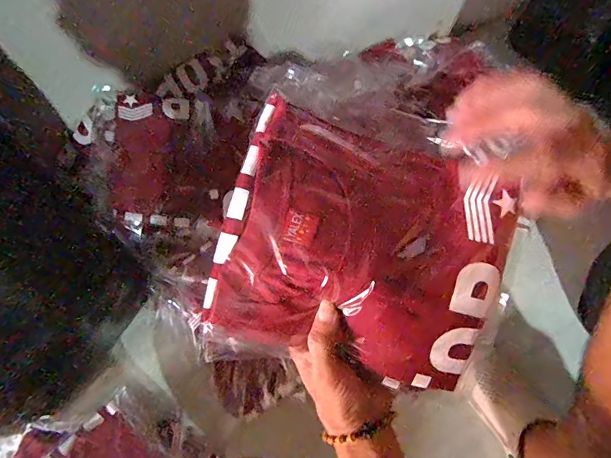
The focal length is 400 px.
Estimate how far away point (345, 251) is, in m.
0.30
